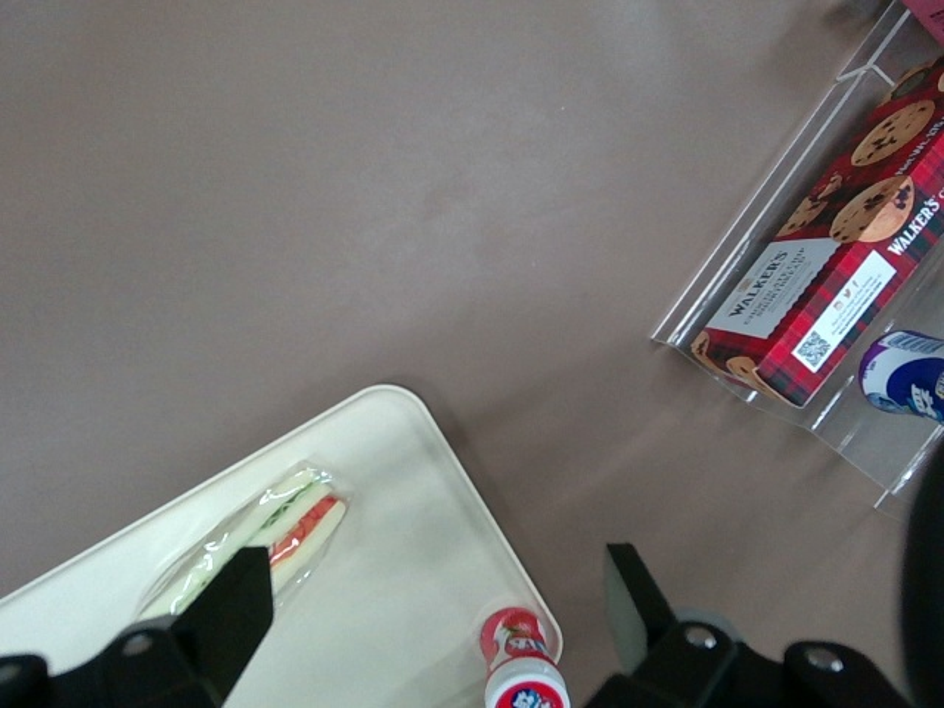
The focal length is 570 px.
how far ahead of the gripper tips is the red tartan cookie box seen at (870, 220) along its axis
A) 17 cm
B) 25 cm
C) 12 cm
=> A
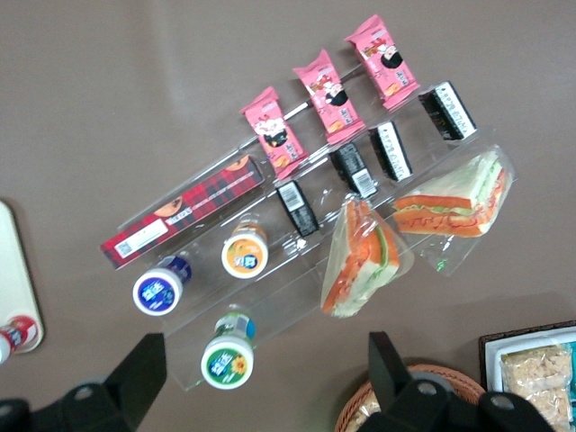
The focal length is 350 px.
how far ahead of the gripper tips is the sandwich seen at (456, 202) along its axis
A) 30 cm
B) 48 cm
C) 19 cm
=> C
